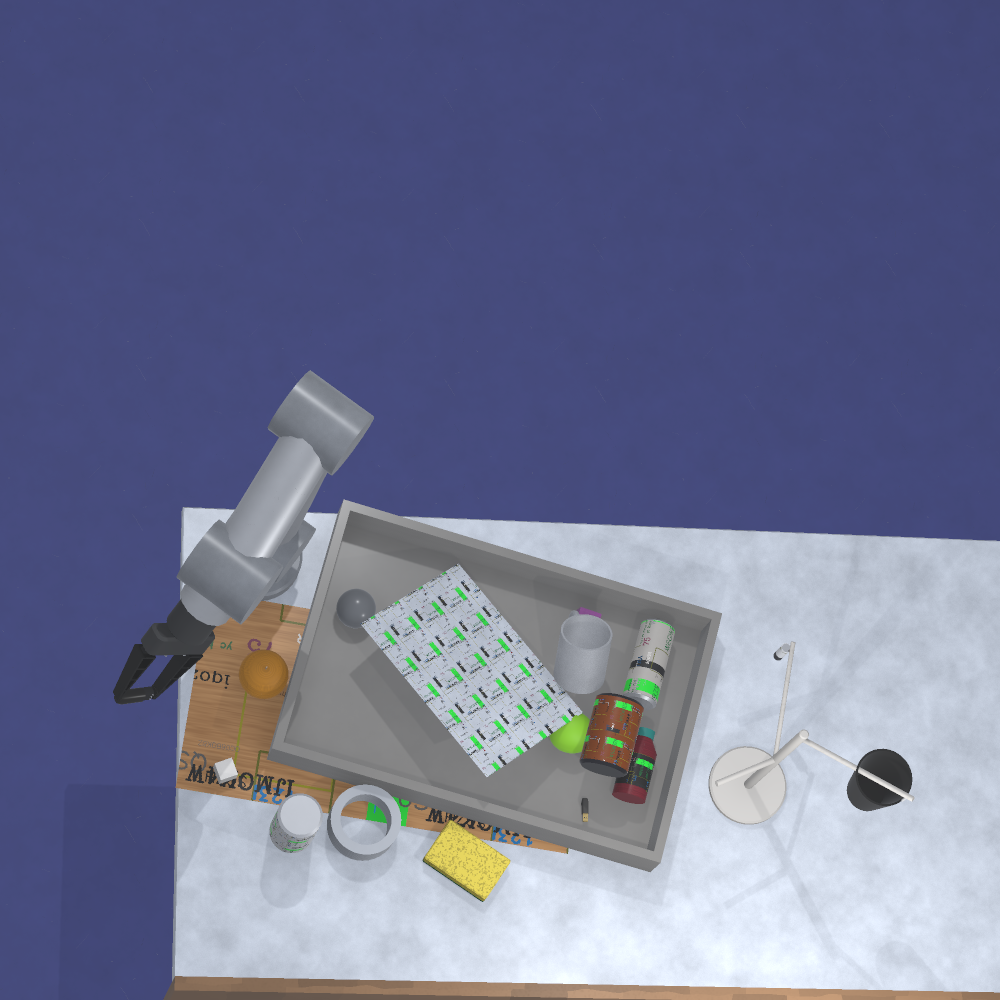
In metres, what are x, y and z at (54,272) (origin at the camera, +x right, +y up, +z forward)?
(-0.789, 0.403, 6.148)

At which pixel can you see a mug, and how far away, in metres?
(582, 653), 5.145 metres

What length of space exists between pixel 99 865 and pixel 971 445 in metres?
1.765

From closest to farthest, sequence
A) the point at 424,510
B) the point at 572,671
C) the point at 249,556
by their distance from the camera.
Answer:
the point at 249,556
the point at 572,671
the point at 424,510

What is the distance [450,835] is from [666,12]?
1.987 meters

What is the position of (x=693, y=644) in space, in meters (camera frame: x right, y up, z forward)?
(0.297, -0.222, 5.326)

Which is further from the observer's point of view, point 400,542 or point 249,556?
point 400,542

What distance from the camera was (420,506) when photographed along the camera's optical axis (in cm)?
613.6

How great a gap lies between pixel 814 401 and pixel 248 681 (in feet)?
5.178

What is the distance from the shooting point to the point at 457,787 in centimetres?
519.9

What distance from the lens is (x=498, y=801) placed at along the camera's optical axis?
520.3 centimetres

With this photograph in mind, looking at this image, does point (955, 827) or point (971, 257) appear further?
point (971, 257)

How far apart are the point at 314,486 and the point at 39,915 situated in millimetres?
1365

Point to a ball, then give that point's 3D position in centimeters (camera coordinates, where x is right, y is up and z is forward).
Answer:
(355,607), at (-21.6, -16.1, 519.2)

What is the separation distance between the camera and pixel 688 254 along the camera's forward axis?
6363 millimetres

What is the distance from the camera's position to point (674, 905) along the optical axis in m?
5.206

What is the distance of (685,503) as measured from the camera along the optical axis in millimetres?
6221

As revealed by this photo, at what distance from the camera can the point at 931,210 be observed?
6472 millimetres

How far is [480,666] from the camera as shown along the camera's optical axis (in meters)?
5.180
